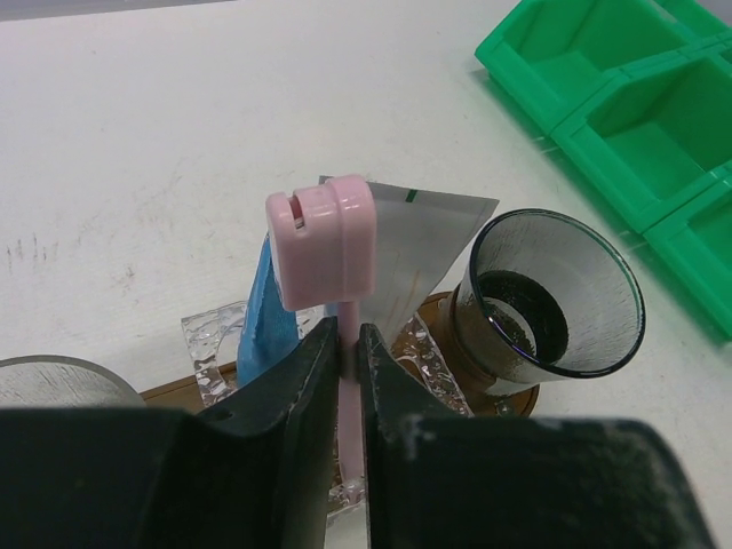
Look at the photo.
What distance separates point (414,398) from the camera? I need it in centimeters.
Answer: approx. 8 cm
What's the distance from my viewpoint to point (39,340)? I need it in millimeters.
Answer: approx. 274 mm
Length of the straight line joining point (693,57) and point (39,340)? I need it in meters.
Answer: approx. 0.59 m
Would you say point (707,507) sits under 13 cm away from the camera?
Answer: no
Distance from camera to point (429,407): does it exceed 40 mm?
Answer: yes
